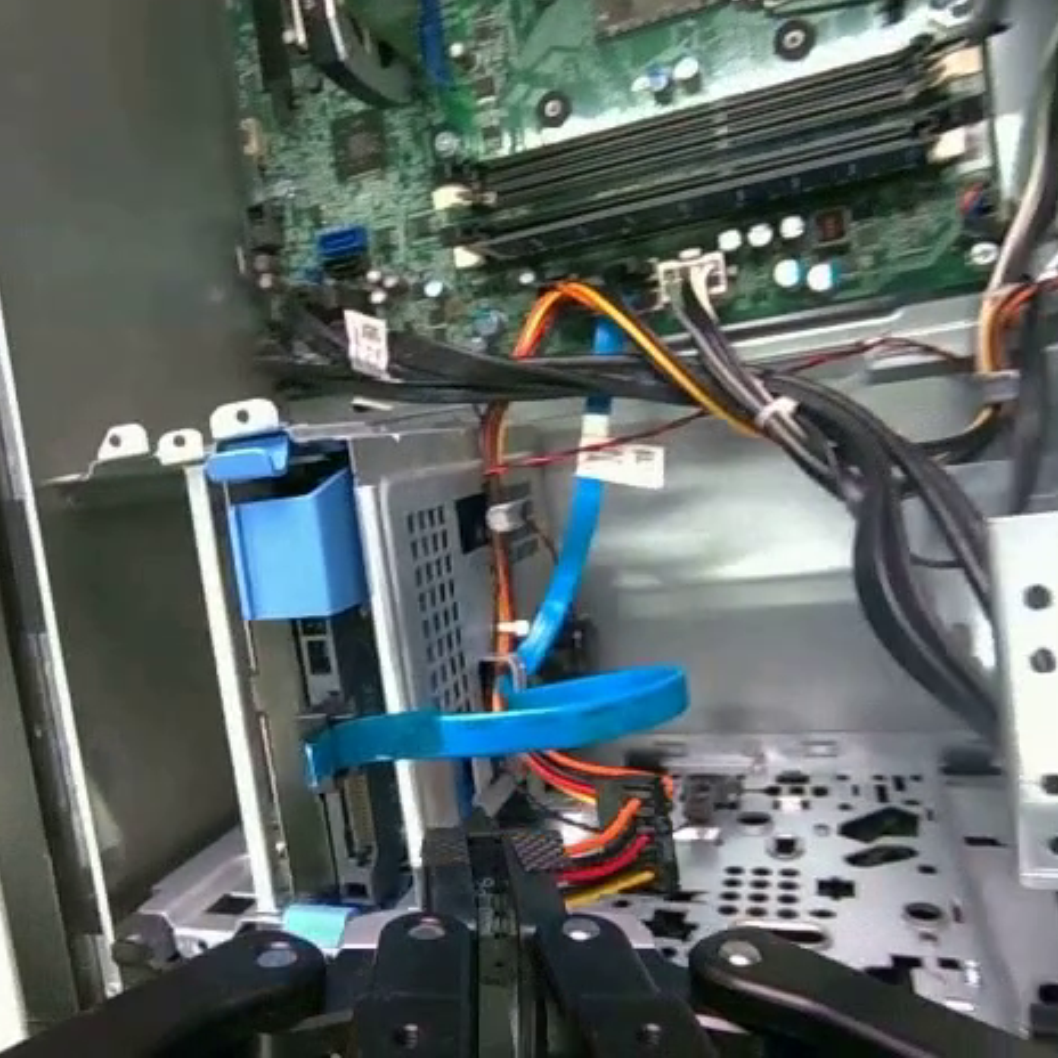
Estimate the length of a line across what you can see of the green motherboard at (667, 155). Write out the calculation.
True size ≈ 24.9 cm
Opposite edges: (245, 155), (990, 155)
Size in the image = 990 − 245 = 745 px
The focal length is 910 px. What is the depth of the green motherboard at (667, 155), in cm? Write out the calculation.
Distance = focal length × true size / size in the image = 910 × 24.9 / 745 = 30.4 cm
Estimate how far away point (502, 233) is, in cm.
30.3
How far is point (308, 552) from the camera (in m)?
0.195
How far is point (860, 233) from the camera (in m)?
0.269
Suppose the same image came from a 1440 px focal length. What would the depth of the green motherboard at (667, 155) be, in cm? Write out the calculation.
Distance = focal length × true size / size in the image = 1440 × 24.9 / 745 = 48.1 cm
